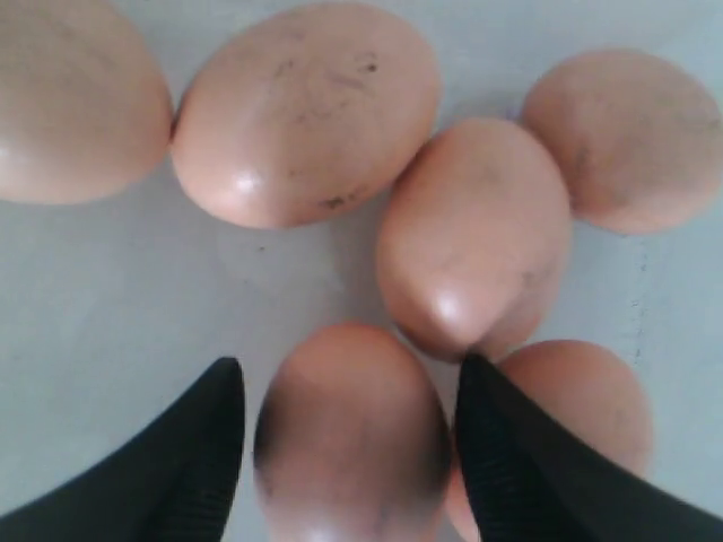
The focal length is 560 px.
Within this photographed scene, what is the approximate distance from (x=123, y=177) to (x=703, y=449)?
6.88 inches

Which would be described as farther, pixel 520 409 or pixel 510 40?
pixel 510 40

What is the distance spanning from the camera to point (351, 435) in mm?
101

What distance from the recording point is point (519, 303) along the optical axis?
0.370 ft

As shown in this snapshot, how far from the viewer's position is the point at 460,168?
0.372 ft

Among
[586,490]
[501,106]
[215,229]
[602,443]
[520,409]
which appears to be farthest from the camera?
[501,106]

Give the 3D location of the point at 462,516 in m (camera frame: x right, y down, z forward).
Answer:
(0.021, 0.056, 0.117)

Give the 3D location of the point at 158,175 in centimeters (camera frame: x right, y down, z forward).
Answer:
(-4.8, -1.7, 13.5)

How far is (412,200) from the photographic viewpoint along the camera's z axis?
4.58 inches

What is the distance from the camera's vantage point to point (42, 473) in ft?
0.43

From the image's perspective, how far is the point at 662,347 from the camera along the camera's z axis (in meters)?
0.17

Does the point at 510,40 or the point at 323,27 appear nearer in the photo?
the point at 323,27

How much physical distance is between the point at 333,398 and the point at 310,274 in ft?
0.16

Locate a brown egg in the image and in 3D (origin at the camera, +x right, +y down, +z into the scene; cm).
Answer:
[351, 429], at (-0.1, 3.3, 10.1)

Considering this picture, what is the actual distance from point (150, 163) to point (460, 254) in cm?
6.1

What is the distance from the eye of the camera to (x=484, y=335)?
0.11 meters

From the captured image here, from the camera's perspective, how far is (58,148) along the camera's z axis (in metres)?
0.09

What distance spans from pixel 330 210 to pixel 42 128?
49 mm
